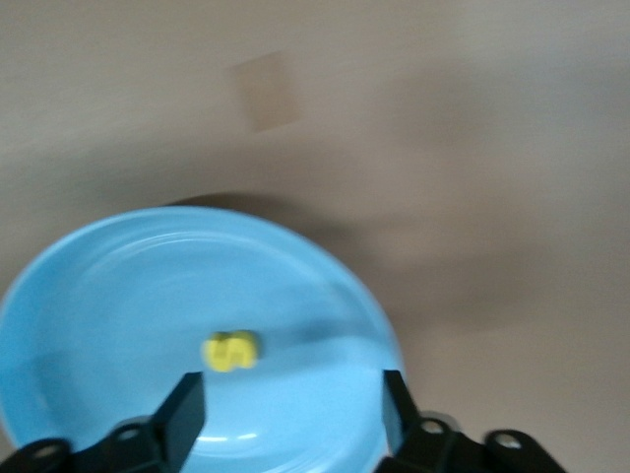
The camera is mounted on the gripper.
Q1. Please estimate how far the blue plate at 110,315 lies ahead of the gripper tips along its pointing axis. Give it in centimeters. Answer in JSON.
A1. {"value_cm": 3.0}

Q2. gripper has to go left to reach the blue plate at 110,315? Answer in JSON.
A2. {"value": true}

